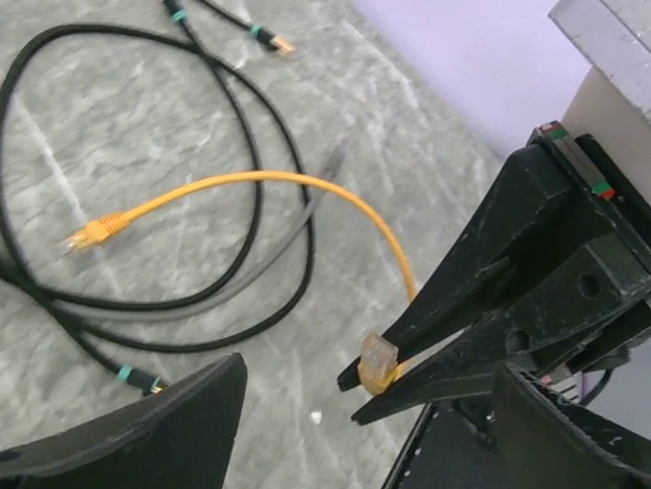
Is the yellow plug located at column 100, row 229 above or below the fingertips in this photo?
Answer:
above
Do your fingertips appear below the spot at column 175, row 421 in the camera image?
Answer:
no
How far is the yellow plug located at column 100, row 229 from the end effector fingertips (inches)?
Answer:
9.1
